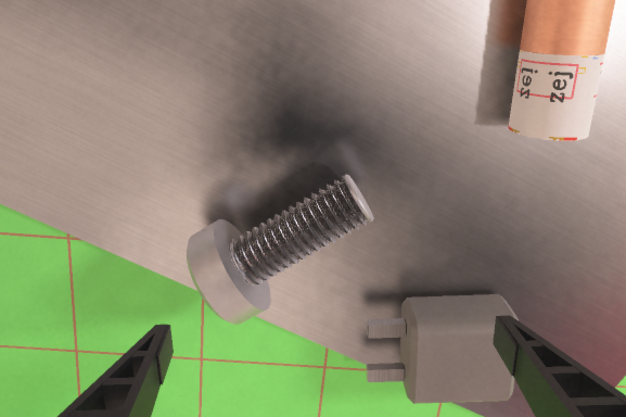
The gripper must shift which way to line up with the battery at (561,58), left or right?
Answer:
Right
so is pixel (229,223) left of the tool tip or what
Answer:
Yes
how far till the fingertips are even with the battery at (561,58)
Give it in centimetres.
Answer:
4.1 cm
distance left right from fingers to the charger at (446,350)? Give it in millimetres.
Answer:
Right: 48 mm
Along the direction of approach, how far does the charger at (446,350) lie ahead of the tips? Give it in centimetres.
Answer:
4.3 cm
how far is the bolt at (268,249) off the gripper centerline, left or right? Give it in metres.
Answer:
Left: 0.020 m
